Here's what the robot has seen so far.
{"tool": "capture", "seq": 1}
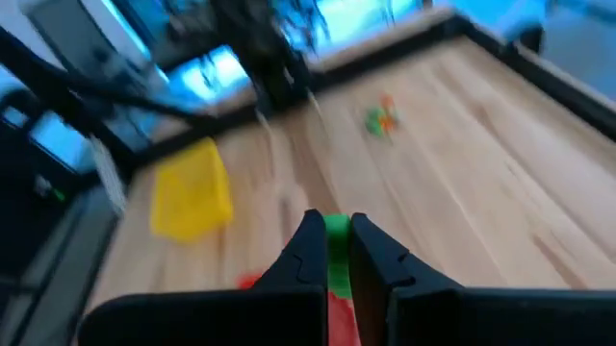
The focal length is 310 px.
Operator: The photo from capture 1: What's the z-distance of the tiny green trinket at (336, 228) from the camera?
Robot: 3.7 inches
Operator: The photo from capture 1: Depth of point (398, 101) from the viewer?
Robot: 20.6 inches
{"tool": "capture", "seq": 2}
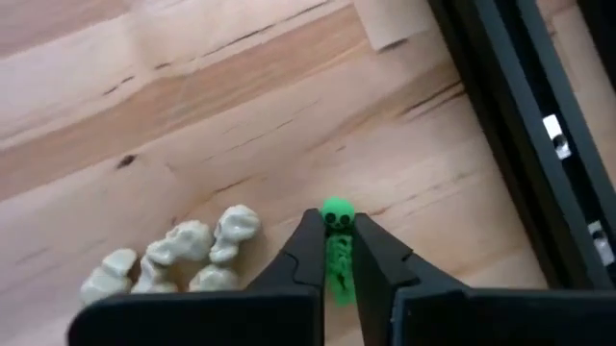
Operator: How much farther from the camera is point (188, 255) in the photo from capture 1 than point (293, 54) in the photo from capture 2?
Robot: 14.2 inches
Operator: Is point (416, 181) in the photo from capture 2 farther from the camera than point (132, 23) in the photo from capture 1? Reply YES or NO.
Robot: NO
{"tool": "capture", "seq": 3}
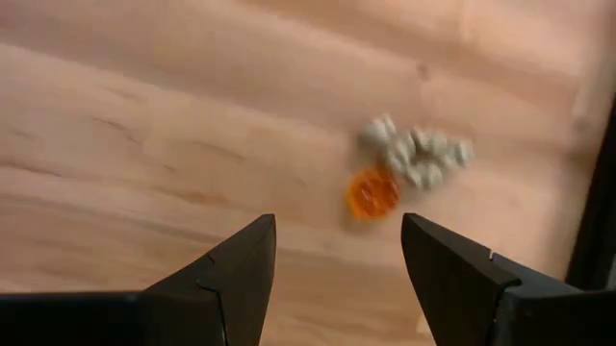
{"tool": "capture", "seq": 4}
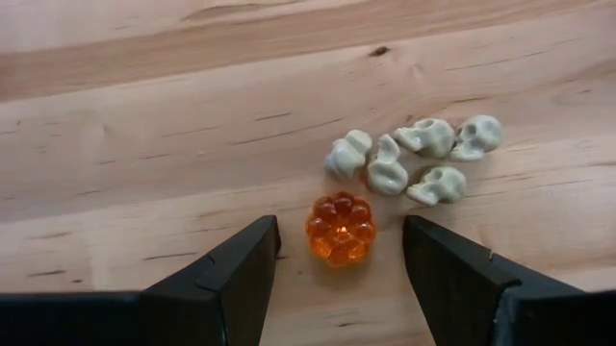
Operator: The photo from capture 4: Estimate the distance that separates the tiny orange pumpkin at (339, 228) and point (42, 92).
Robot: 4.6 inches
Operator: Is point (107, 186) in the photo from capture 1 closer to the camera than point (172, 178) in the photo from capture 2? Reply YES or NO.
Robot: NO
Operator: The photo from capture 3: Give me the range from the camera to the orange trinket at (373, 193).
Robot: 5.8 inches
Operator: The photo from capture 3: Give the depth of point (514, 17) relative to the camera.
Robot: 6.2 inches
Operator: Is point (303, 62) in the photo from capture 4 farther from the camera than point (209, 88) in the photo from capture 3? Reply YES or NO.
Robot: NO
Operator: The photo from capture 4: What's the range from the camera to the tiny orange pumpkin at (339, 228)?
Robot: 3.9 inches
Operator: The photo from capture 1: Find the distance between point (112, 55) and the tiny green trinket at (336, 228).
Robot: 101.5 inches
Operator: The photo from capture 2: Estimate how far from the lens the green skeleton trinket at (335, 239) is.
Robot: 3.3 inches
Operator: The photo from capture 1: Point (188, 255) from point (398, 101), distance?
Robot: 16.2 inches
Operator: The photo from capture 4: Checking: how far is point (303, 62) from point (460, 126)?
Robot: 2.3 inches
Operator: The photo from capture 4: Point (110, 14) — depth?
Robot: 4.4 inches
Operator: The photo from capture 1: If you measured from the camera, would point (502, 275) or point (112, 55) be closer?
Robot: Point (502, 275)
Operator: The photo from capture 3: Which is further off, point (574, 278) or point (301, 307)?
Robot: Point (574, 278)
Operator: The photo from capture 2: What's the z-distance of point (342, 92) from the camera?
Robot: 3.8 inches
